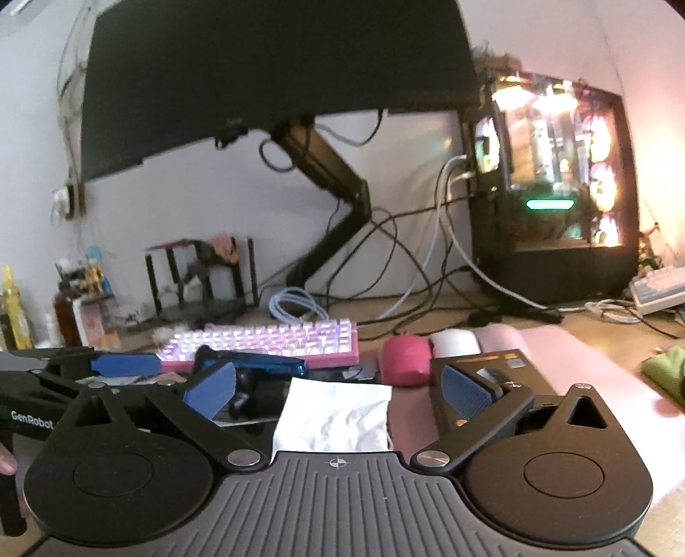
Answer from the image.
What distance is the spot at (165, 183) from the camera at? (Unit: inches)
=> Somewhere near 25.3 in.
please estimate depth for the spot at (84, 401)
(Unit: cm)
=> Approximately 6.6 cm.
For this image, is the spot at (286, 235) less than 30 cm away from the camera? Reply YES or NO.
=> NO.
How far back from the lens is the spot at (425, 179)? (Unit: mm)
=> I'd estimate 619 mm.
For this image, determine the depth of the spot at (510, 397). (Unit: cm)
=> Looks like 7.5 cm.
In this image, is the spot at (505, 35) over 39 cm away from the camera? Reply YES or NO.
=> YES.
